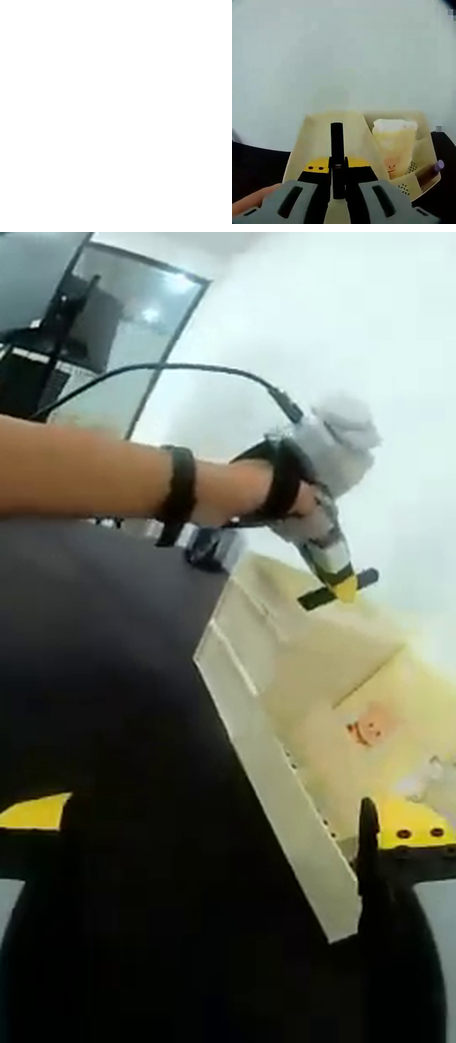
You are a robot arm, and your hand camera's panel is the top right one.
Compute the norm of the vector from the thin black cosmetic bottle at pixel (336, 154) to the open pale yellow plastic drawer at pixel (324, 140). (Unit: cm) 7.6 cm.
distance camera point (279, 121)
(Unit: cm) 21.0 cm.
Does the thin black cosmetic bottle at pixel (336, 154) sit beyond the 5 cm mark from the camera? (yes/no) Yes.
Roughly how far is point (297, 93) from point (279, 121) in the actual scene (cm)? 9.7 cm.
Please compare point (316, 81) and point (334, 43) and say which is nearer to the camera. Point (334, 43).
